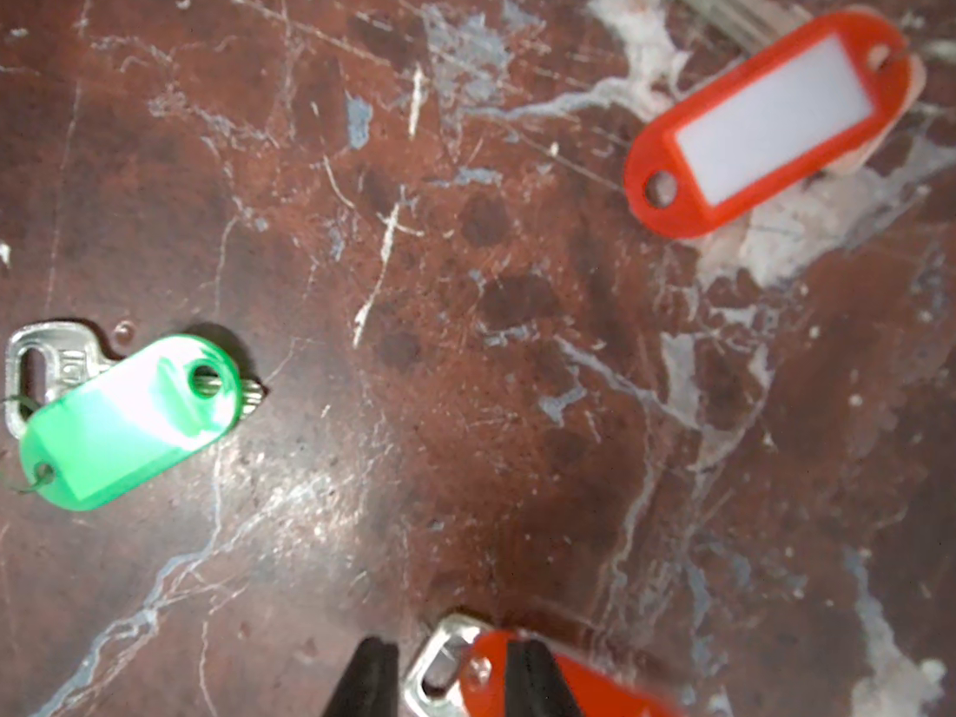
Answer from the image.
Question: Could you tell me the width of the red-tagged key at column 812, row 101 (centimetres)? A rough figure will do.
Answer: 2cm

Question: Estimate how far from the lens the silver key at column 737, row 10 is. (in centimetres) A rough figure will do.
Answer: 11cm

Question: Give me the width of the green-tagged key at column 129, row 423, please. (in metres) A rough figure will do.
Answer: 0.02m

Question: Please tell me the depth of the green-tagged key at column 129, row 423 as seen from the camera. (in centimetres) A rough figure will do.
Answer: 12cm

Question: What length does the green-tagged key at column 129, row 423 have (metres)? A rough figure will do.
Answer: 0.05m

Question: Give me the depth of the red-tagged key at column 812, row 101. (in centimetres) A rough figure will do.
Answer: 10cm

